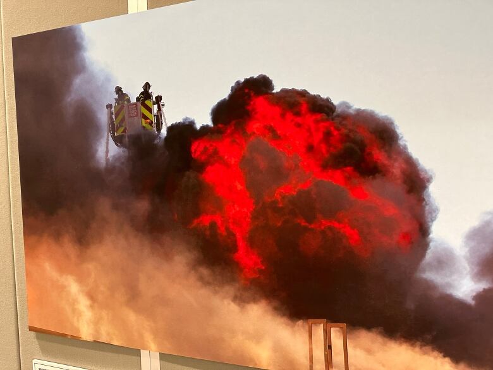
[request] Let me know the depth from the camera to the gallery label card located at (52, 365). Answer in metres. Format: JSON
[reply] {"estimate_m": 1.53}
